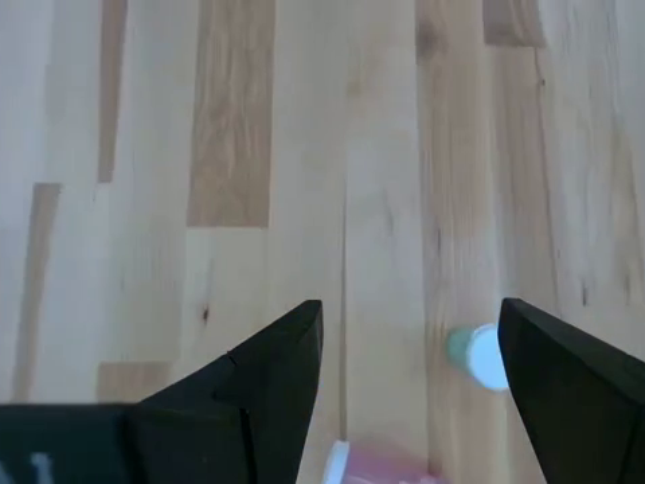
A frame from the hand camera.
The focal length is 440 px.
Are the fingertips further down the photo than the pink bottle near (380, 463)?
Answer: No.
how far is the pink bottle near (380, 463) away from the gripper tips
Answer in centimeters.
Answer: 15.6 centimeters away.
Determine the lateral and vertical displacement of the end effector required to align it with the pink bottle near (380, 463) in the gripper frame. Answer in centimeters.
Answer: It's 0.7 centimeters to the left and 13.4 centimeters down.
